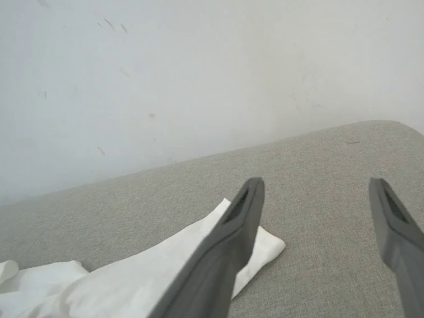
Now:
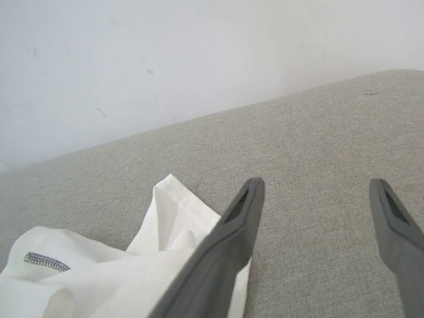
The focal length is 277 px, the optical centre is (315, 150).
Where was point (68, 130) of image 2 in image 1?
[65, 166]
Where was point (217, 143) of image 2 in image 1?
[211, 184]
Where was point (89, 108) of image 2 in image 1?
[89, 146]
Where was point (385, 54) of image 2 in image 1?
[367, 104]
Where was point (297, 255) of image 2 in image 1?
[280, 290]
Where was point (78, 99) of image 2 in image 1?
[80, 138]
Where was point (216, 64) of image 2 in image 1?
[213, 110]
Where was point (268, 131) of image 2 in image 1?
[258, 174]
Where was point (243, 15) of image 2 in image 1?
[241, 69]
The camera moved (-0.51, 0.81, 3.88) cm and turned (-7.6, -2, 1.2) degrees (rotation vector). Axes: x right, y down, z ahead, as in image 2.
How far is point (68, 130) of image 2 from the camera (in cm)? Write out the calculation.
Match in image 1: (65, 166)
Lens distortion: too large to triangulate
Depth ≈ 51.9 cm
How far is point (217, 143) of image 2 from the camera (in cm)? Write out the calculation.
Match in image 1: (211, 184)
Lens distortion: small
Without the rotation = (211, 184) rotated by (7.6, 2, -1.2) degrees = (223, 149)
Parallax in x = 223 - 217 = 6 px, too small to triangulate
Depth ≈ 33.2 cm
